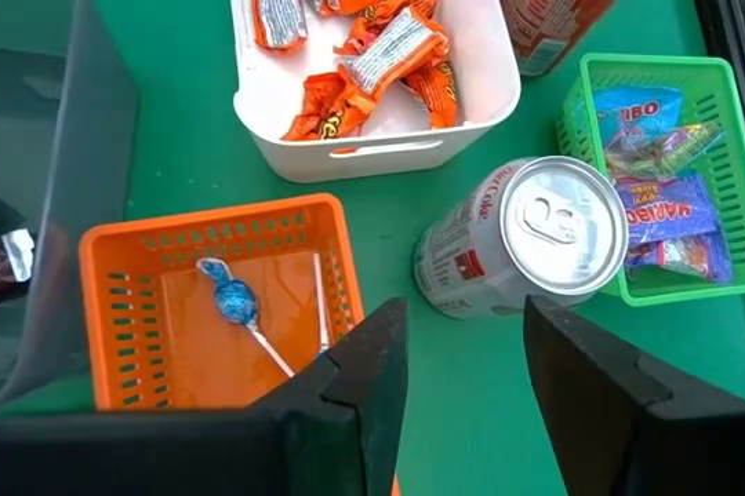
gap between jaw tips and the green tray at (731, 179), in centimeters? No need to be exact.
27 cm
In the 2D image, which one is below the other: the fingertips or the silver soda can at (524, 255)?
the fingertips
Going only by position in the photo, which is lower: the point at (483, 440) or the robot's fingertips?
the point at (483, 440)
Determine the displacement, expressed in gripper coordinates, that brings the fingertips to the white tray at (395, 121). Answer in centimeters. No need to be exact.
3 cm to the left, 3 cm up, 20 cm forward
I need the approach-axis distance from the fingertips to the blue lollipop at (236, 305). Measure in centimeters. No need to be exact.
11 cm
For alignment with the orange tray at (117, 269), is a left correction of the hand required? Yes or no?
yes
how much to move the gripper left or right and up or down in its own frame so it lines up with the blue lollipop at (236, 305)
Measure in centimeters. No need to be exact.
11 cm to the left, 5 cm down
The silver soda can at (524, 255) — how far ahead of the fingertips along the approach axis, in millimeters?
55 mm
